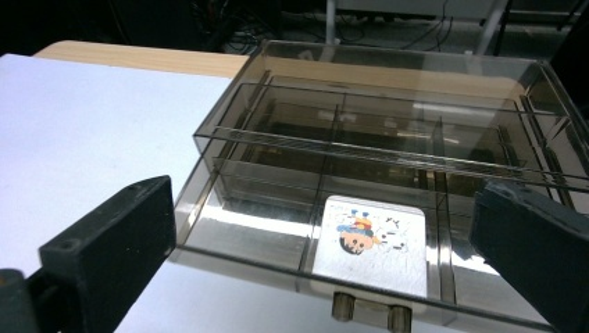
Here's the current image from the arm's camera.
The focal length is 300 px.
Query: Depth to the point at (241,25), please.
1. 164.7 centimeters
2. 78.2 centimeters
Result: 1.
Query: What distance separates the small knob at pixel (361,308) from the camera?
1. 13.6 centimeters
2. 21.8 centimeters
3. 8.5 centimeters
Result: 1.
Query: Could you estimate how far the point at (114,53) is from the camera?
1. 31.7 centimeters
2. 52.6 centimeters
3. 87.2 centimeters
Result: 2.
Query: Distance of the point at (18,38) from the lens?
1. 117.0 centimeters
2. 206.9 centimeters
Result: 1.
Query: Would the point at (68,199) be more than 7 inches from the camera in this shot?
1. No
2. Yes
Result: 2.
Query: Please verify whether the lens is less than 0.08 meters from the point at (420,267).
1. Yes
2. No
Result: 2.
